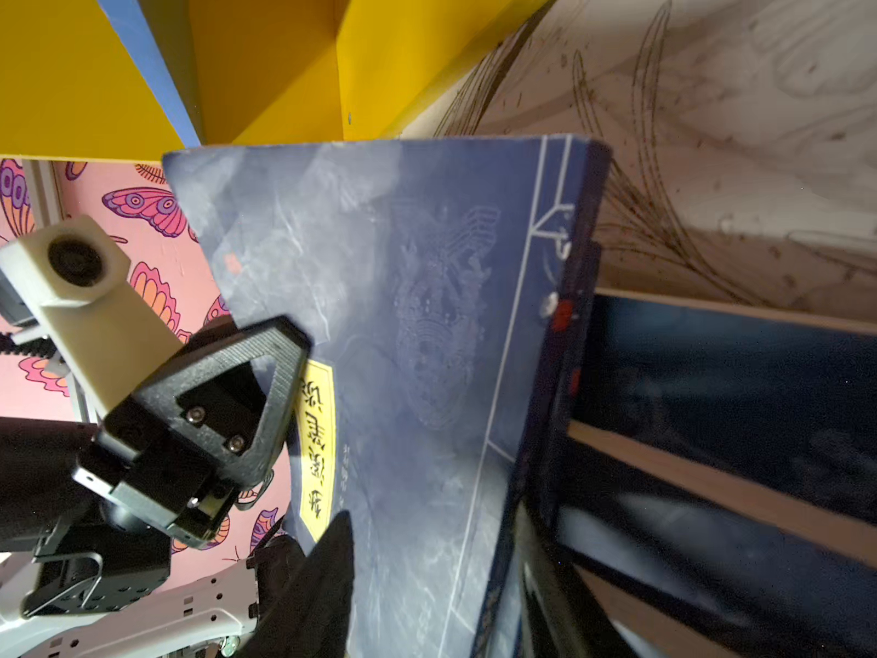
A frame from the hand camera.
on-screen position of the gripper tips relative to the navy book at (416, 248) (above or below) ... below
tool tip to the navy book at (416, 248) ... 2.7 in
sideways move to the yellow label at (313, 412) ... 2.0 in left
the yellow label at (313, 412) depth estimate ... 6.4 in
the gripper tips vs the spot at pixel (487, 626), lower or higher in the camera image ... higher
